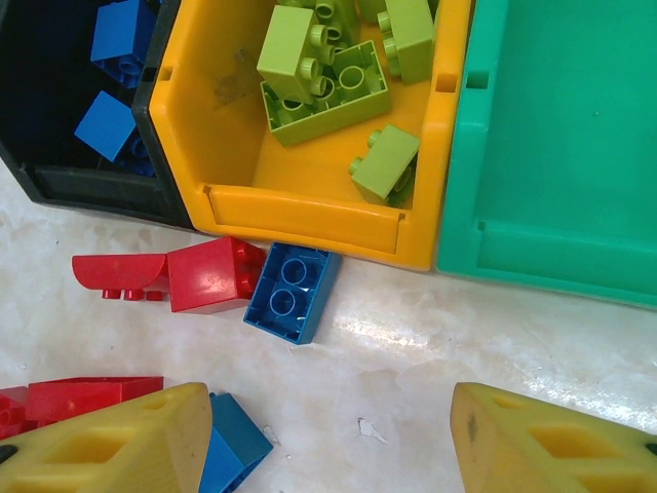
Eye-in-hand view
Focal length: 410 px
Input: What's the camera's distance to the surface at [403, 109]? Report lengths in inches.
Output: 8.5
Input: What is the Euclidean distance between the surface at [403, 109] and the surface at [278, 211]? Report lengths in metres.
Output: 0.091
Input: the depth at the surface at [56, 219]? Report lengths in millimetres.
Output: 279
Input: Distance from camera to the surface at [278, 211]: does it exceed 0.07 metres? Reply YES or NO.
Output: YES.
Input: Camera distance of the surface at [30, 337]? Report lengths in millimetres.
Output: 266
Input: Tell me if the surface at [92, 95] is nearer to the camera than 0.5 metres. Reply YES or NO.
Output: YES.
